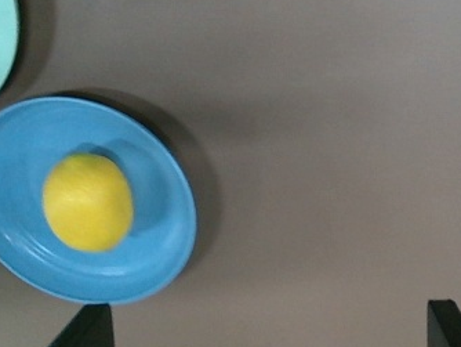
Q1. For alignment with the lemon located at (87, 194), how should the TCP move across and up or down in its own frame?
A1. You'd move 14.8 cm left and 2.5 cm down.

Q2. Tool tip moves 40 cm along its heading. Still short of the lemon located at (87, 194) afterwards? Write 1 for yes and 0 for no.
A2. 0

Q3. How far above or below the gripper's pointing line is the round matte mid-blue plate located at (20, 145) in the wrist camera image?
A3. I'd say 0.2 cm up.

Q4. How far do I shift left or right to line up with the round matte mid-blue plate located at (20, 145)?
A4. Best guess: 22.2 cm left.

